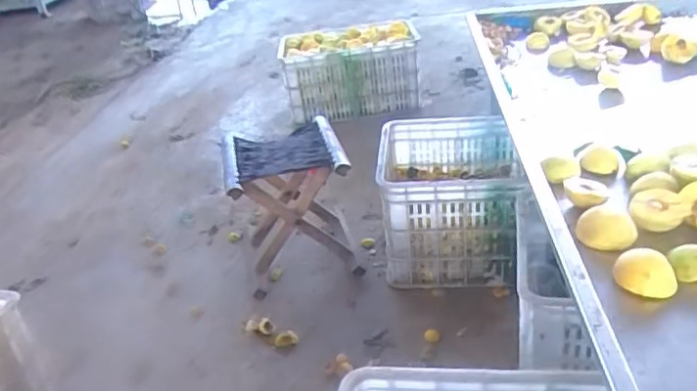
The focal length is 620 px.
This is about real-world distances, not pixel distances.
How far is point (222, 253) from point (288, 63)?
1.045 metres

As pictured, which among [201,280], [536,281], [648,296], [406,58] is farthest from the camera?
[406,58]

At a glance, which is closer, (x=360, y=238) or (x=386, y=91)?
(x=360, y=238)

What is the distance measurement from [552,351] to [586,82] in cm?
70.4

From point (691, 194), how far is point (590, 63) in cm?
67.7

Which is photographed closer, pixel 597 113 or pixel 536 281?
pixel 536 281

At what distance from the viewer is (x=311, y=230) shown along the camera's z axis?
1.513 meters

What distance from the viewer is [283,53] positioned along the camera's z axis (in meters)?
2.547

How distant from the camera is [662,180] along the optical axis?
2.915ft

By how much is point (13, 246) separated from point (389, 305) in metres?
1.315

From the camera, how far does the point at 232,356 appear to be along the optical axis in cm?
139.2

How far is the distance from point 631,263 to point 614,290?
3.9 cm

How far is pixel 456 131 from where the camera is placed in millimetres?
1617

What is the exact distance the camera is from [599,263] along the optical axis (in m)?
0.817

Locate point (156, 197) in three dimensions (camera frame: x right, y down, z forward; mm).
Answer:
(-614, 8, 1972)

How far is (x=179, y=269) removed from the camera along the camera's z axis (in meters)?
1.736

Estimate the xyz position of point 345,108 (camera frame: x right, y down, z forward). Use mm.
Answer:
(-14, -361, 2544)

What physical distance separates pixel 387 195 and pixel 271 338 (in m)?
0.402

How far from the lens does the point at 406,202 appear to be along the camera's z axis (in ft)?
4.448

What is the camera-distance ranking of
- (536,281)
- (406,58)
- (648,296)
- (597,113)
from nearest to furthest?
(648,296), (536,281), (597,113), (406,58)

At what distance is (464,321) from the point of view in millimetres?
1328

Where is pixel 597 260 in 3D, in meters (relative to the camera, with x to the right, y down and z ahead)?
(0.332, 0.087, 0.825)

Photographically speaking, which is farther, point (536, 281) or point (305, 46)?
point (305, 46)
